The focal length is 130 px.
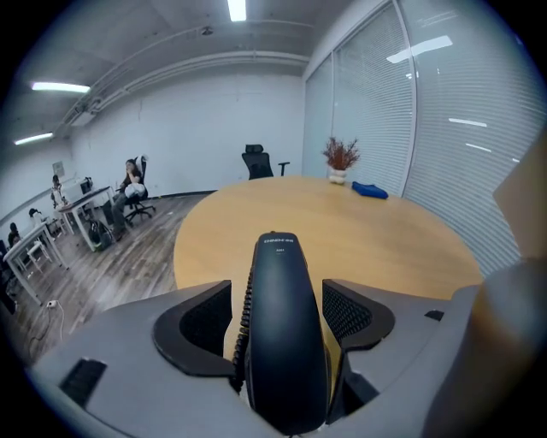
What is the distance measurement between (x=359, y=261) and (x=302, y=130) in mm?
2804

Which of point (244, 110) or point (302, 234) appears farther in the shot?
point (244, 110)

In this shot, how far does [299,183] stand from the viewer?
64.3 cm

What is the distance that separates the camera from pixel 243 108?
202.6 centimetres

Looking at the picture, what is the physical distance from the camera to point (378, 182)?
2.768ft

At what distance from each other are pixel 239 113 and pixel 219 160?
1.033 meters

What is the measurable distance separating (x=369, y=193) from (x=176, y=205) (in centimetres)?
285.5

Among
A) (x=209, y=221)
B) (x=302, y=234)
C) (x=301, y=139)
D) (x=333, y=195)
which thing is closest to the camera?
(x=302, y=234)

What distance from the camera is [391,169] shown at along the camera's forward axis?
702 millimetres

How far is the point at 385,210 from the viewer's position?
1.195ft

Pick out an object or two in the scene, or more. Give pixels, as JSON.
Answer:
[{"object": "handset", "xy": [283, 341]}]

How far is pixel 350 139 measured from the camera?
1.072 metres

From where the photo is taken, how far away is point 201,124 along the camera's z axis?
204.6 centimetres

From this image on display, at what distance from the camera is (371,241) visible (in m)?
0.215

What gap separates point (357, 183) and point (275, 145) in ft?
7.400

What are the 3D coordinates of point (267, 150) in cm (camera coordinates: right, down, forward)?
(-15.7, -136.6, 243.4)

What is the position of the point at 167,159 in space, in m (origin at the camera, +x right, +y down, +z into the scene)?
(-2.381, -1.282, 2.216)

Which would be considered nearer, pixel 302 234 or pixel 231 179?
pixel 302 234
